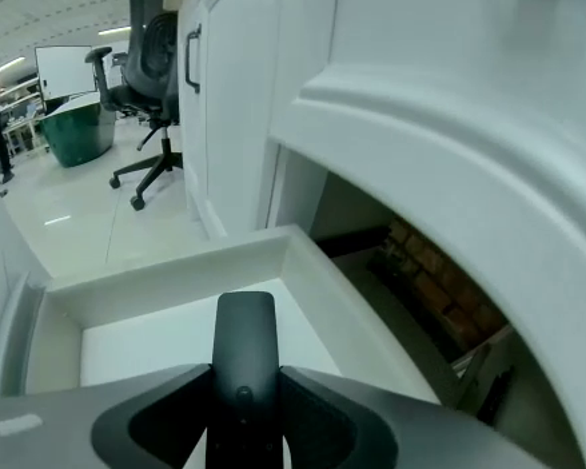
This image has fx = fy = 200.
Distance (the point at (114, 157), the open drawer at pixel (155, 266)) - 2020 millimeters
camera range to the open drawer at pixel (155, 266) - 124 millimeters
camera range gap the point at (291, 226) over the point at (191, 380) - 135 millimeters
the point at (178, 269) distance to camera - 137 millimeters
